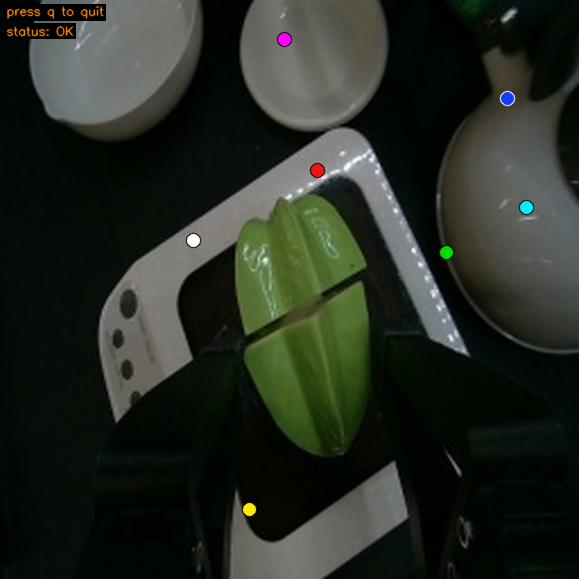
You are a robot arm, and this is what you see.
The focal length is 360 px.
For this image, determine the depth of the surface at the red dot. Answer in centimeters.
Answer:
Around 20.2 cm
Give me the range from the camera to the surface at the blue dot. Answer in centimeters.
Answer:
Around 17.8 cm
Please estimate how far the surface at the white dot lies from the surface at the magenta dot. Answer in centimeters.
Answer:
Around 12.9 cm
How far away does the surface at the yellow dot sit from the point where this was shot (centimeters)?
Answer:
Around 17.7 cm
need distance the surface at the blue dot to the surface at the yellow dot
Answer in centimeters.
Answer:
Around 20.3 cm
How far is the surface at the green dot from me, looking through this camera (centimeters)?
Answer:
Around 19.9 cm
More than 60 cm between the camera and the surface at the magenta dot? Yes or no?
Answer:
No
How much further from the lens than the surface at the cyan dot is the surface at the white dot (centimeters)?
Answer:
Around 4.2 cm
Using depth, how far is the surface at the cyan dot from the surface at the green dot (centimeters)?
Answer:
Around 4.5 cm
